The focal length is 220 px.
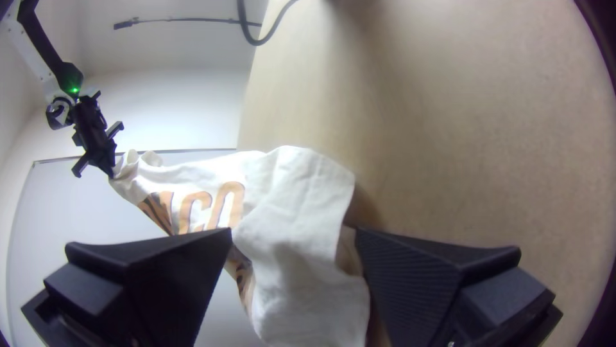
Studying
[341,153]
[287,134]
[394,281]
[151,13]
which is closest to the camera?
[394,281]

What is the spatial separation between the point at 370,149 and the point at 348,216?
0.062 m

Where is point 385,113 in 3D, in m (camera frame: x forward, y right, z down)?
(0.141, 0.065, -0.045)

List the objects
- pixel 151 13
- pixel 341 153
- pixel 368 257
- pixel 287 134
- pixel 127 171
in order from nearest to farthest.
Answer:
1. pixel 368 257
2. pixel 341 153
3. pixel 287 134
4. pixel 127 171
5. pixel 151 13

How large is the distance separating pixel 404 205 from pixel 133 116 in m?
1.413

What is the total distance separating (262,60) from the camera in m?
0.400

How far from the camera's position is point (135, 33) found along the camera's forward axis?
107.6 cm

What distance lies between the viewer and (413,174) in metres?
0.124

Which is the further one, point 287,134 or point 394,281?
point 287,134

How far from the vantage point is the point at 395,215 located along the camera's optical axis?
5.46 inches

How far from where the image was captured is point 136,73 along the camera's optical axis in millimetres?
1328

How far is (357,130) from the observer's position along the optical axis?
0.171 meters

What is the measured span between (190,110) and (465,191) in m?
1.386

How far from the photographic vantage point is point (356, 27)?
15.4 centimetres

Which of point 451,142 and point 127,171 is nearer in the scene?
point 451,142

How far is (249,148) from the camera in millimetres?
505

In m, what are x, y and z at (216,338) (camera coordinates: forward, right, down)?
(0.521, -0.234, 0.498)

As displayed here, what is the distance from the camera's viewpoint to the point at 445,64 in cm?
9.1

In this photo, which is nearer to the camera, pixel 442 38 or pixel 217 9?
pixel 442 38

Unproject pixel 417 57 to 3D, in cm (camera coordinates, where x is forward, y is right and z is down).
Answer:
(10.8, 7.9, -7.6)

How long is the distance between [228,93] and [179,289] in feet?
5.101

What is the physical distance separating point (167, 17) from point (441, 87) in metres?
1.791

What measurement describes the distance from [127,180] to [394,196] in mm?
460
